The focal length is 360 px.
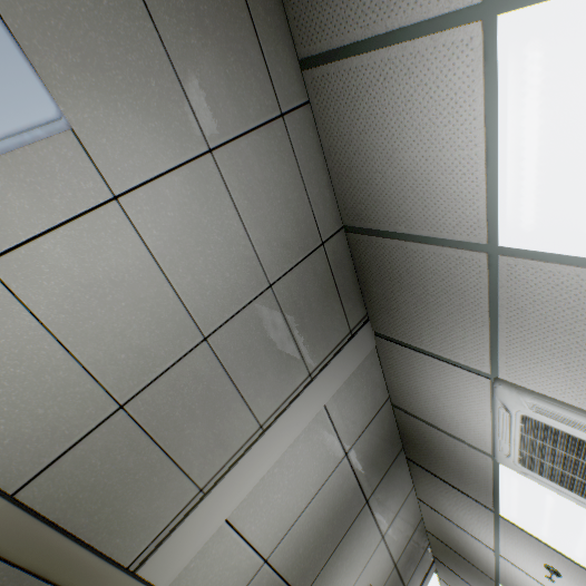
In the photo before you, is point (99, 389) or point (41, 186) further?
point (99, 389)

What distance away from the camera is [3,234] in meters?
1.28

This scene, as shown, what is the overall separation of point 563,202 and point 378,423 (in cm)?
267

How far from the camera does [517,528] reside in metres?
3.27

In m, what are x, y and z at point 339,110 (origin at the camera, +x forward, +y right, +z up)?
(1.88, 0.25, 0.98)

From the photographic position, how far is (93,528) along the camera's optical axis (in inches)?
69.5

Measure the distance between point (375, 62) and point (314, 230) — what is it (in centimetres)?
97

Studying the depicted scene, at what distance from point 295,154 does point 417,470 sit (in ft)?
12.4

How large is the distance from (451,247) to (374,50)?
3.41ft

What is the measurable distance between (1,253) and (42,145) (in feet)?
1.33

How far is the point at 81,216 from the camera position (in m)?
1.42

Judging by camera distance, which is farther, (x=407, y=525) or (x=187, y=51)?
(x=407, y=525)

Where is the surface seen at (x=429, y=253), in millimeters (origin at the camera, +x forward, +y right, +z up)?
(2036, 799, 233)

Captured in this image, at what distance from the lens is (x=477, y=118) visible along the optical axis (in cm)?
143

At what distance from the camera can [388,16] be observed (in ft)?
4.70

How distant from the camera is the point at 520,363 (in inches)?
80.8

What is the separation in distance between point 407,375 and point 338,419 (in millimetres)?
690

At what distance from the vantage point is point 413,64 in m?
1.47

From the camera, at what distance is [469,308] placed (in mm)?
2071

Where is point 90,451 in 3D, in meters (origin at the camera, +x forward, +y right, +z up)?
(1.67, -0.90, -0.71)

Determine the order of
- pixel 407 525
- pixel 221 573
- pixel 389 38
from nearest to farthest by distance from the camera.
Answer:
pixel 389 38 < pixel 221 573 < pixel 407 525

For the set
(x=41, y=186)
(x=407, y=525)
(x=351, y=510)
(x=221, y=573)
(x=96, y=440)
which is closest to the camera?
(x=41, y=186)

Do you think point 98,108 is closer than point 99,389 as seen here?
Yes
